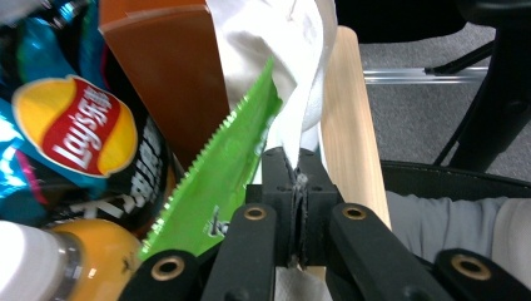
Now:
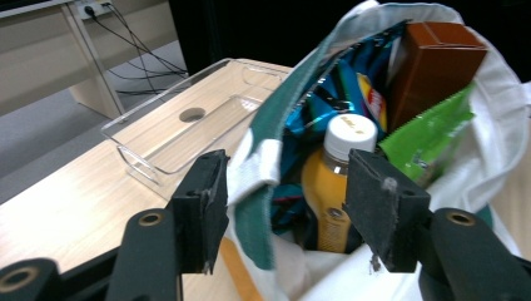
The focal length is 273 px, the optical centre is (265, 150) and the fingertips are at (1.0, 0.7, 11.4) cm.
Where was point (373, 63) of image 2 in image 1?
[83, 49]
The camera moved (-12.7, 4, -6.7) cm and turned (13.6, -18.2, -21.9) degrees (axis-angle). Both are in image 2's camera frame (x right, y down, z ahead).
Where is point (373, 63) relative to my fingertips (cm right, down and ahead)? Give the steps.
Same point in image 1: (83, 49)
Lens distortion: small
Without the rotation = (83, 49) rotated by (-13.6, 18.2, 21.9) degrees = (224, 90)
Shift in x = 224 − 373 = -149 px
Pixels from centre = 224 − 265 = -41 px
Depth = (focal length × move right − pixels from centre × move ahead) ÷ shift = (273 × (-12.7) − (-41) × (-6.7)) ÷ (-149) = (-3467.1 − 274.7) ÷ (-149) = -3741.8 ÷ (-149) = 25.1 cm
Right of the camera = (x − centre x) × depth ÷ focal length = (373 − 265) × 25.1 ÷ 273 = 9.9 cm
Down from the camera = (y − centre y) × depth ÷ focal length = (63 − 150) × 25.1 ÷ 273 = -8.0 cm
From the fingertips = (right, down, depth) − fingertips = (9.9, -8.0, 25.1) − (1.0, 0.7, 11.4) = (8.9, -8.7, 13.7) cm
Between the fingers? no
